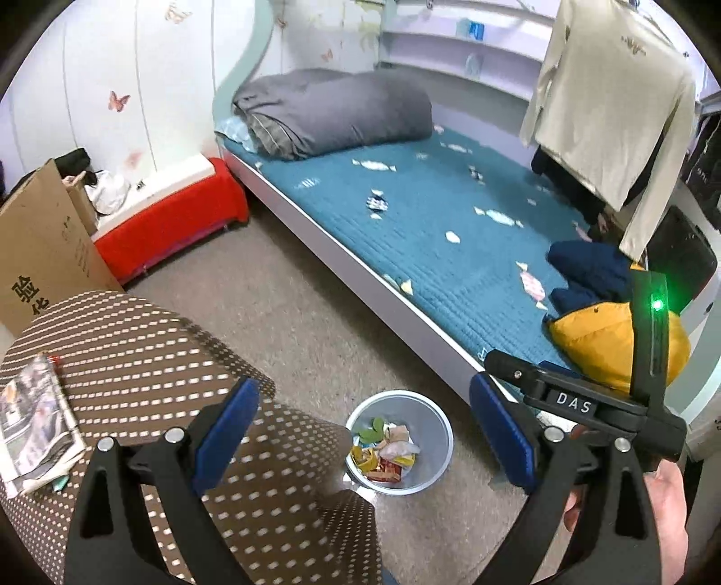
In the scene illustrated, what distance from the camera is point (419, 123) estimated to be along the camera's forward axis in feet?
3.746

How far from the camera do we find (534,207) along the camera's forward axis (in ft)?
2.949

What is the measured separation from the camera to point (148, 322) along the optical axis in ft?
0.617

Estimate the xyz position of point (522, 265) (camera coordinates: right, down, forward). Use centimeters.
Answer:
(43.9, -9.5, 66.6)

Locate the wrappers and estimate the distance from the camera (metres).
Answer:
(383,450), 0.690 metres

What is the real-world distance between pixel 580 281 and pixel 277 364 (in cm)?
99.2

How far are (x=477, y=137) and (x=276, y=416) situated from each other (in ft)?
5.591

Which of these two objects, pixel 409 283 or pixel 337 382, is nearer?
pixel 409 283

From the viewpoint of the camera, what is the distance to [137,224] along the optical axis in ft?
2.902

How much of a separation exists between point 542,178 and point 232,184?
155.4 cm

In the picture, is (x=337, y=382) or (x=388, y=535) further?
(x=337, y=382)

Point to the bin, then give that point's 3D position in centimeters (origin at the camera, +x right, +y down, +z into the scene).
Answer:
(439,432), at (18.5, 31.8, 59.5)

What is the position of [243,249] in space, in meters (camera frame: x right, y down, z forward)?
(-0.587, -0.252, 1.258)

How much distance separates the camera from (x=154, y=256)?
104.5 centimetres

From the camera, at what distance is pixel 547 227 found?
813 millimetres

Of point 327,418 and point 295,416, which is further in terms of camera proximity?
point 327,418

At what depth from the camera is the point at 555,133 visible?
1.574 feet

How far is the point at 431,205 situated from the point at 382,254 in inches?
11.77

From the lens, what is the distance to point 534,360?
48.2 cm
